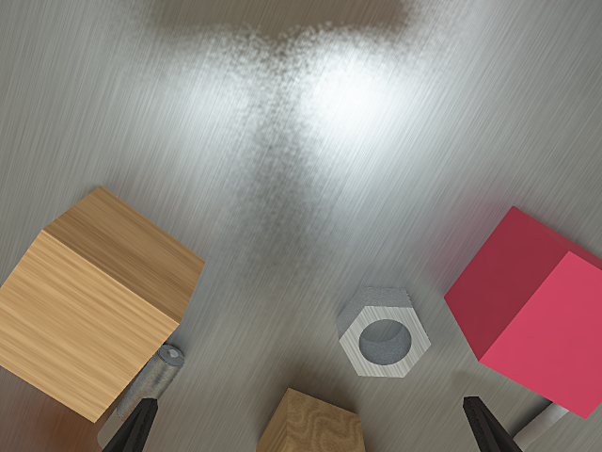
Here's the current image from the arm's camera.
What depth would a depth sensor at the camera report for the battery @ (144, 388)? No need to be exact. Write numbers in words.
Seven inches
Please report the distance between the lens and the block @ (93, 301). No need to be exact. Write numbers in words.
Five inches
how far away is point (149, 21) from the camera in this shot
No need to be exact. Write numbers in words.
Six inches
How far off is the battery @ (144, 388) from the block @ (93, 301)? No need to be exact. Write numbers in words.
Two inches
